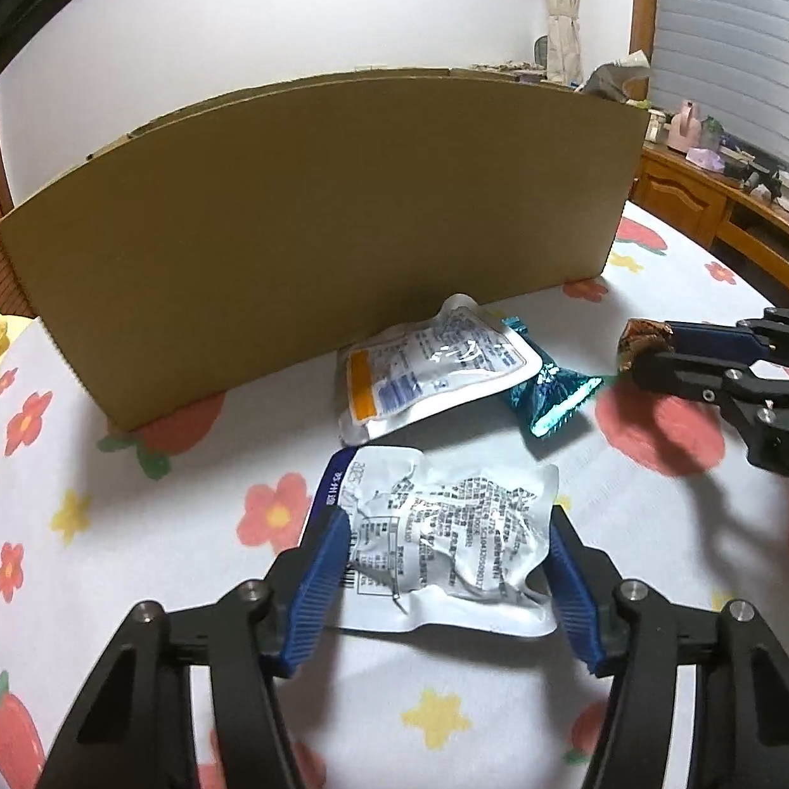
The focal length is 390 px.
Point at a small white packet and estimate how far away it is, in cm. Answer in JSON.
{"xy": [407, 374], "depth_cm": 15.3}
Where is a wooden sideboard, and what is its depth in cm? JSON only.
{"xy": [699, 202], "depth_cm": 91.5}
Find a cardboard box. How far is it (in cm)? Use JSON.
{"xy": [252, 234], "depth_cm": 11.6}
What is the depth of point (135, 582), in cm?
10.2
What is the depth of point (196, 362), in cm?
14.2
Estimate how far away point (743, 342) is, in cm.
13.9
